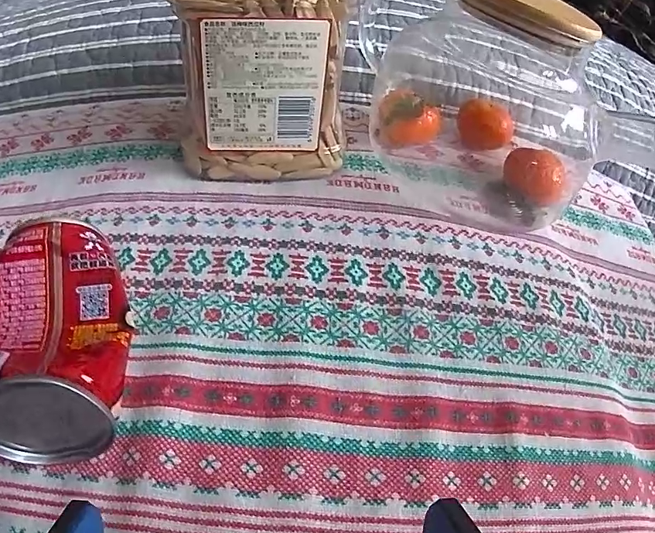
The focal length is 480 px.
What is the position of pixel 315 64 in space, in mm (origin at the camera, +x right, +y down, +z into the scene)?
(-3, -97, 214)

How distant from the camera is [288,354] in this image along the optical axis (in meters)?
0.183

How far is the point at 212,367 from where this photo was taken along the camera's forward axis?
17.6 cm

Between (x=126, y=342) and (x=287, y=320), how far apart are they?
0.068m

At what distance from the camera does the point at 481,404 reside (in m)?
0.179

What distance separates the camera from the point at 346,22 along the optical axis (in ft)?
0.670

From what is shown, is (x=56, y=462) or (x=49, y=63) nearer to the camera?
(x=56, y=462)

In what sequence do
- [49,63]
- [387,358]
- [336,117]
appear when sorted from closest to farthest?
[387,358] → [336,117] → [49,63]

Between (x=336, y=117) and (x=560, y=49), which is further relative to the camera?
(x=336, y=117)

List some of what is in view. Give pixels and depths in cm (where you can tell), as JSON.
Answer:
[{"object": "wooden lid", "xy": [527, 5]}, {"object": "red can", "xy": [46, 330], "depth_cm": 14.6}]

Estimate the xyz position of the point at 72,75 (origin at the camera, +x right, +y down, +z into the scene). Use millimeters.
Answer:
(-186, -159, 312)

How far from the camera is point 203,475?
0.146 m

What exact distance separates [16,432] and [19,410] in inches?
0.51

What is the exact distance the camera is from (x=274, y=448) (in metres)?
0.156

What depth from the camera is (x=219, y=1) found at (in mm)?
185

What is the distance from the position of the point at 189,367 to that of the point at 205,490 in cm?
5.0

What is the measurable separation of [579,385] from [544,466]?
48 millimetres

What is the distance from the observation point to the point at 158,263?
0.688 ft
